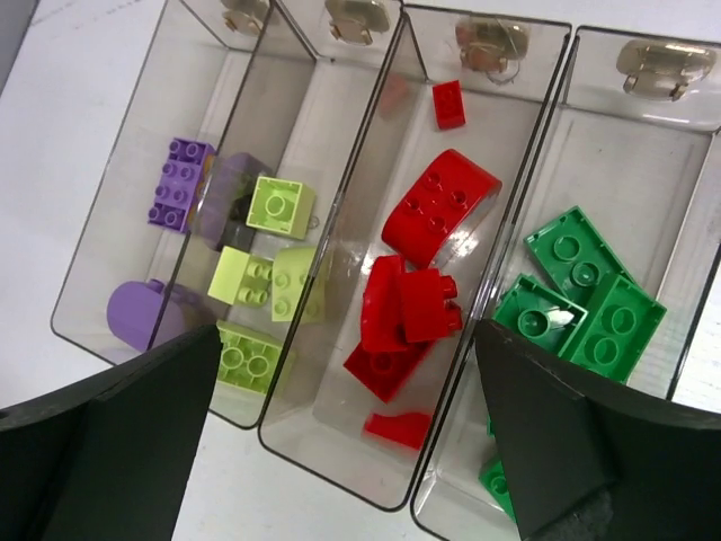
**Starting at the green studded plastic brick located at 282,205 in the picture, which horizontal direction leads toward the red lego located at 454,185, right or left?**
right

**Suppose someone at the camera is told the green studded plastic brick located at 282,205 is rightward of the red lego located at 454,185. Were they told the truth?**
no

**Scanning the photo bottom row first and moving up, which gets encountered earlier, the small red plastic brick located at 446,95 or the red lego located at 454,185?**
the red lego

